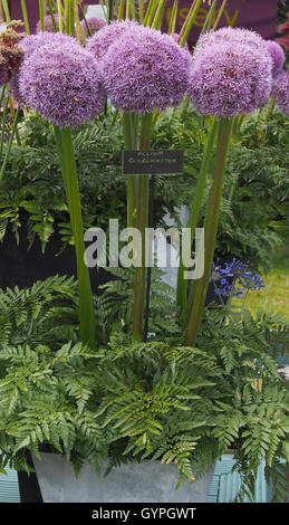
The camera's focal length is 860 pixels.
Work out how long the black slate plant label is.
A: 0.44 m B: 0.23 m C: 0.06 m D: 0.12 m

D

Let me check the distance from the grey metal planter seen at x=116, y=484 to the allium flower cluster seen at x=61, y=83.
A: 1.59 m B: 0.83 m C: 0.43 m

B

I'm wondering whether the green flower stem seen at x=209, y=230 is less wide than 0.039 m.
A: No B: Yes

B

